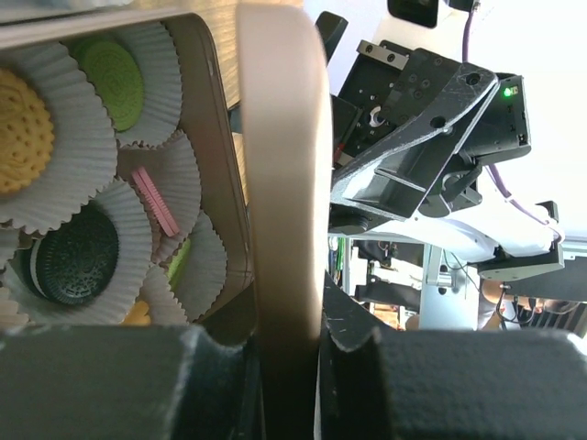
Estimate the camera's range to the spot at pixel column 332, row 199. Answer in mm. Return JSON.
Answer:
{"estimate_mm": 201}
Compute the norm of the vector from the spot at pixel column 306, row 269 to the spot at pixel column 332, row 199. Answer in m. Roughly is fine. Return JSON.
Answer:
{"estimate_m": 0.14}
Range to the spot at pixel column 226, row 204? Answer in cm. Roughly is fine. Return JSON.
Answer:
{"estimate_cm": 25}
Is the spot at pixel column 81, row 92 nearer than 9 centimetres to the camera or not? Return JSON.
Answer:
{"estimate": false}
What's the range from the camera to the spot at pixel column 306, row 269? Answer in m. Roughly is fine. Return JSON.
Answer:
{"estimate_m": 0.07}
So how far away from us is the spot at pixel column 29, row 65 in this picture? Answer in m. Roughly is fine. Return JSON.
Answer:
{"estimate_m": 0.14}
